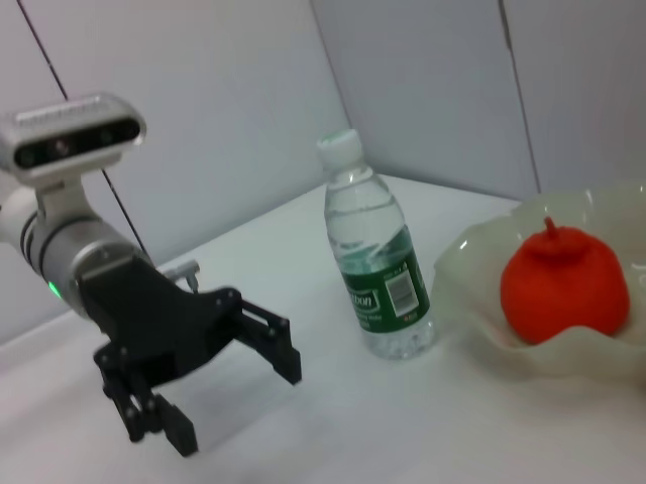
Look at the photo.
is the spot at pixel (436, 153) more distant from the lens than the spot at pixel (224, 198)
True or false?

false

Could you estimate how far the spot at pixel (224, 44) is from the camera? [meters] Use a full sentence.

In camera coordinates, the spot at pixel (224, 44) has a depth of 0.853 m.

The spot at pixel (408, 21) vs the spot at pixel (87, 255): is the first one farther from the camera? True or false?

true

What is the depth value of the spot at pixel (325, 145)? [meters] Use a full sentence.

The photo places the spot at pixel (325, 145) at a depth of 0.427 m.

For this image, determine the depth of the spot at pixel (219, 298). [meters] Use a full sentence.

From the lens, the spot at pixel (219, 298) is about 0.367 m away.

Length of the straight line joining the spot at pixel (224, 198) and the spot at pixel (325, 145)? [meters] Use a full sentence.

From the spot at pixel (224, 198) to the spot at pixel (325, 145) it is 0.510 m.

